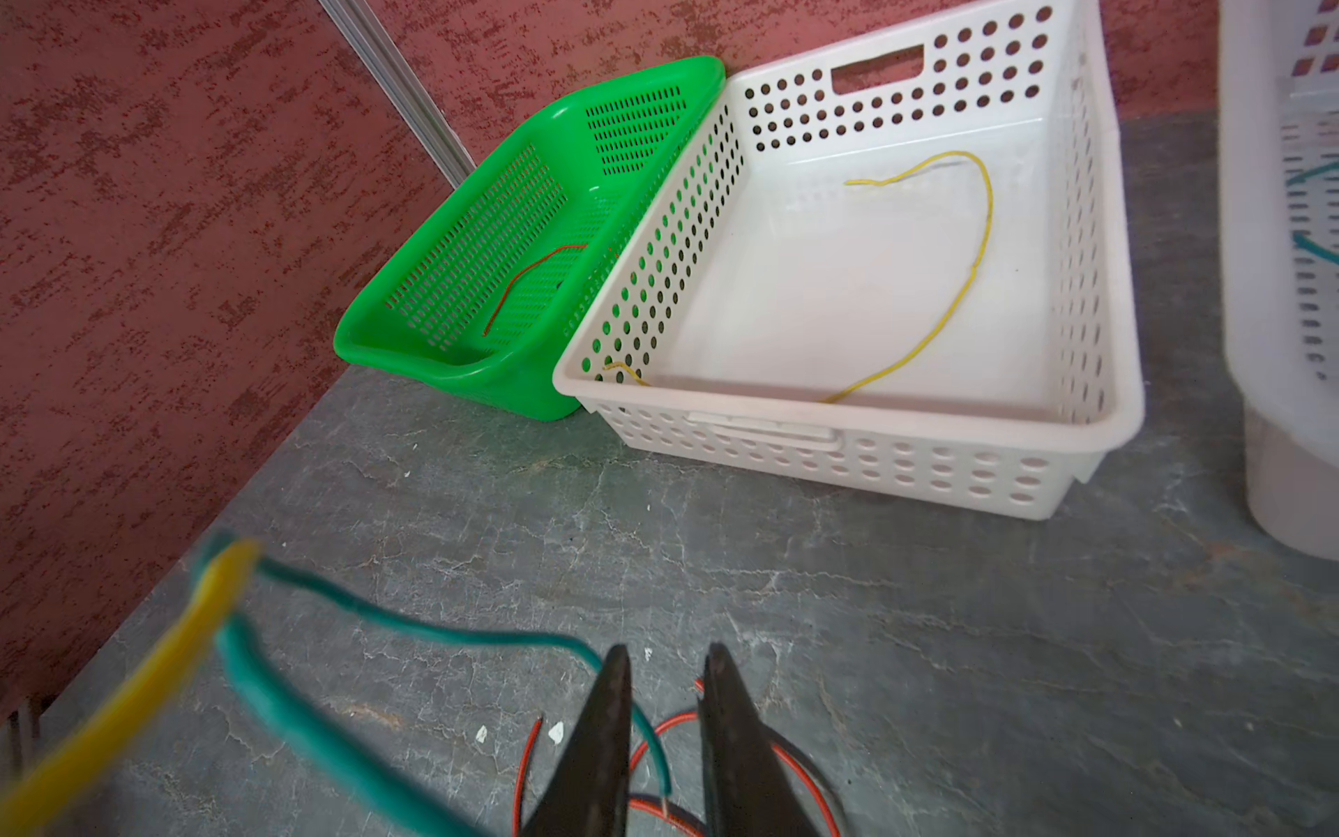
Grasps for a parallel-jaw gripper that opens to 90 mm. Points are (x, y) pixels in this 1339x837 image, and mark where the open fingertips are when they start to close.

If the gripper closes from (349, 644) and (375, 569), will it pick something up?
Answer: Yes

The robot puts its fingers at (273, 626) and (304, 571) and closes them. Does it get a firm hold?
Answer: No

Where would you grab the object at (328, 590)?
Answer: [[330, 617], [354, 578]]

